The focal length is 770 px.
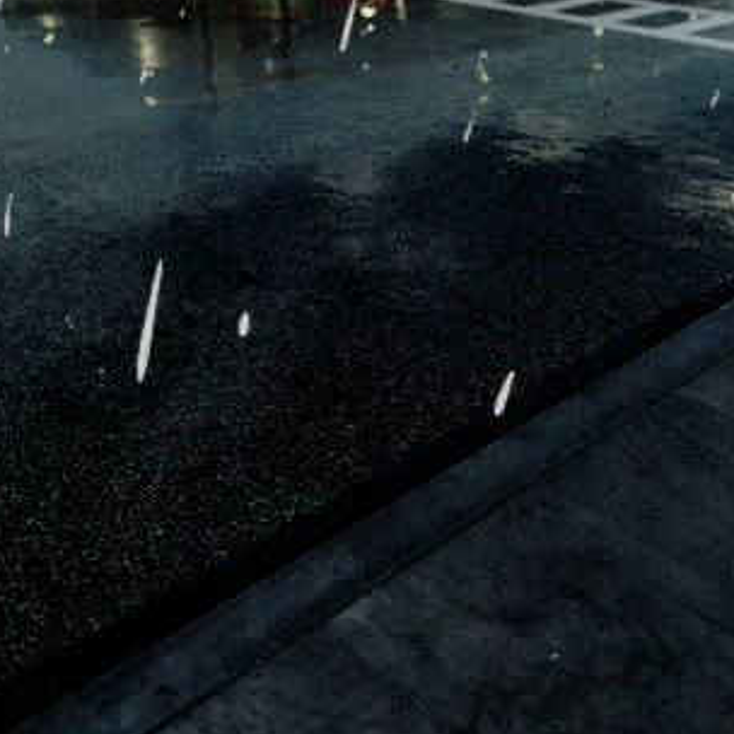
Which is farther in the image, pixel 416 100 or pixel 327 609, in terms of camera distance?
pixel 416 100

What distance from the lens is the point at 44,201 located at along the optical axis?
24.4 feet

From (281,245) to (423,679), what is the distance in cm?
459

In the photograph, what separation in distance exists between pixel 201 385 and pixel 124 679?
2.43 metres

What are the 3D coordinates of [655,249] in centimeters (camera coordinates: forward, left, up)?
(672, -237, 91)

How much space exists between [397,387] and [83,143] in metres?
5.83

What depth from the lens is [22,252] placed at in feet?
21.3

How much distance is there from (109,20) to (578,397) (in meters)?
13.7

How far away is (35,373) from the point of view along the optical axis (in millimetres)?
4934

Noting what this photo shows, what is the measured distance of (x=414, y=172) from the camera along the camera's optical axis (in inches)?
325

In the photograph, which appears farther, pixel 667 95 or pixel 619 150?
pixel 667 95

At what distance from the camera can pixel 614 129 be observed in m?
9.57

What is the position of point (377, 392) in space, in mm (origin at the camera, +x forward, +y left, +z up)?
(4834, -58, -185)

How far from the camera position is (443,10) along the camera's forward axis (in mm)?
15899

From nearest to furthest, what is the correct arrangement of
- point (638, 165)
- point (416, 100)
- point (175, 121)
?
point (638, 165) < point (175, 121) < point (416, 100)

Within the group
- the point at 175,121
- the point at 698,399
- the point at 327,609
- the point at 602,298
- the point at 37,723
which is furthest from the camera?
the point at 175,121

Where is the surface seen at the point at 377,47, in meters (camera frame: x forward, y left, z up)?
(13.19, -0.13, 4.93)

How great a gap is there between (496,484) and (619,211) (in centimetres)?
455

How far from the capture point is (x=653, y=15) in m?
15.6

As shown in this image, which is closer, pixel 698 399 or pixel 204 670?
pixel 204 670

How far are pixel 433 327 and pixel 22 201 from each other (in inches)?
171

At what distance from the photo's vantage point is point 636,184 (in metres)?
8.03

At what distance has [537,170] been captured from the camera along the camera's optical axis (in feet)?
27.4
